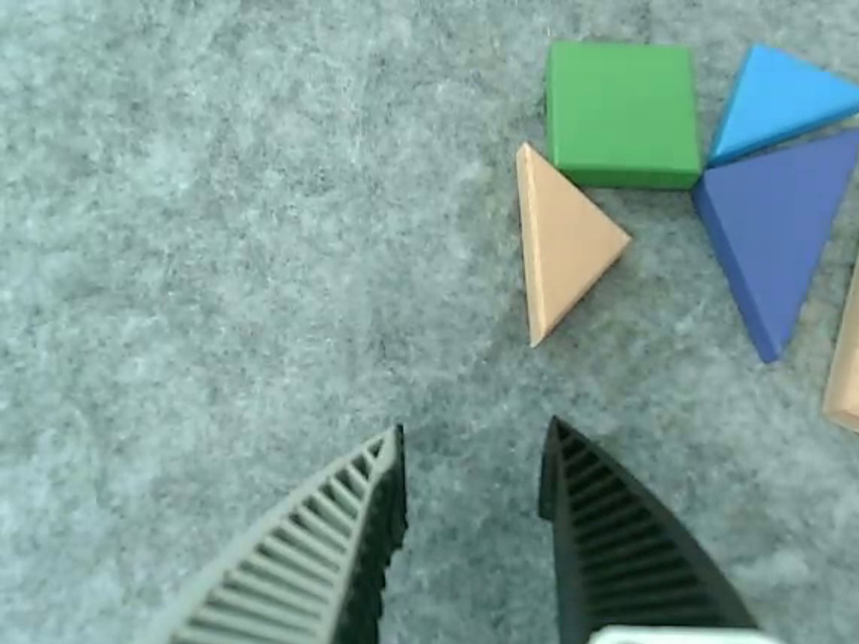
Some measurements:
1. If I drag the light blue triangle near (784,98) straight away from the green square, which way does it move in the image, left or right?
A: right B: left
A
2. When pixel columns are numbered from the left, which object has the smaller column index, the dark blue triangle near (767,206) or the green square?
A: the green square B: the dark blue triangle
A
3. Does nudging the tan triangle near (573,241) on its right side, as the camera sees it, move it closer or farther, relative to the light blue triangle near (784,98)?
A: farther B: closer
A
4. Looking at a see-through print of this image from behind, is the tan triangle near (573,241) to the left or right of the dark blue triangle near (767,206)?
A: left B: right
B
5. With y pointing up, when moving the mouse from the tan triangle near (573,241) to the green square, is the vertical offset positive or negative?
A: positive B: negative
A
